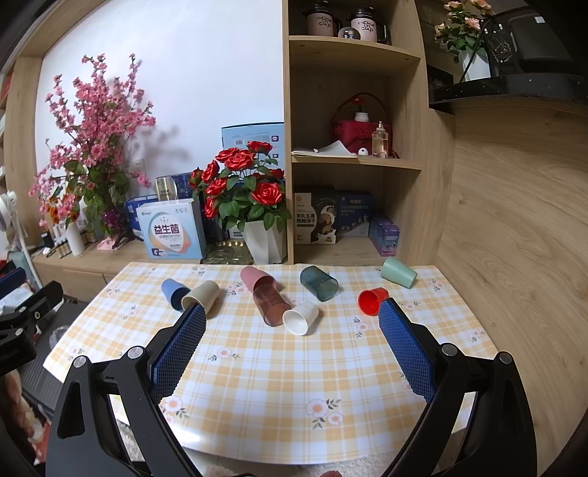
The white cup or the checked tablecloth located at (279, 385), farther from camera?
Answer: the white cup
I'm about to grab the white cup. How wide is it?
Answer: roughly 5.9 centimeters
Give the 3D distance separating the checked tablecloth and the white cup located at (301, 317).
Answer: roughly 16.0 centimeters
